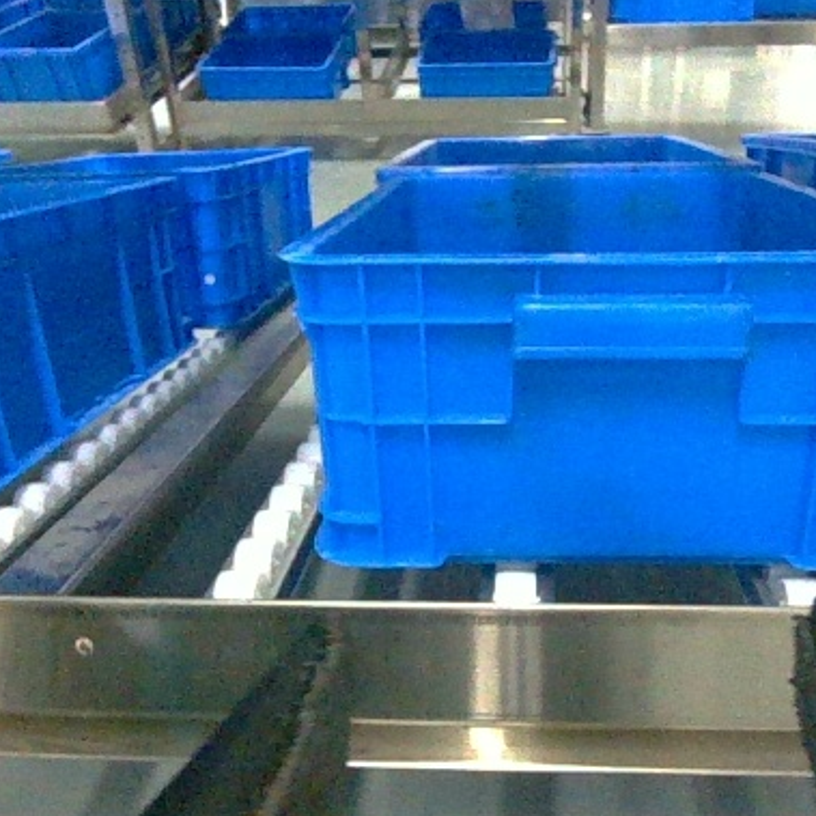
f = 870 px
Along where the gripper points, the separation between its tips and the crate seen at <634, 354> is 28.6 cm.
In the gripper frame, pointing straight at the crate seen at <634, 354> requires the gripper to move down.
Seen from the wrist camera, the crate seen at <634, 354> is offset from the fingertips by 5.6 cm to the right.
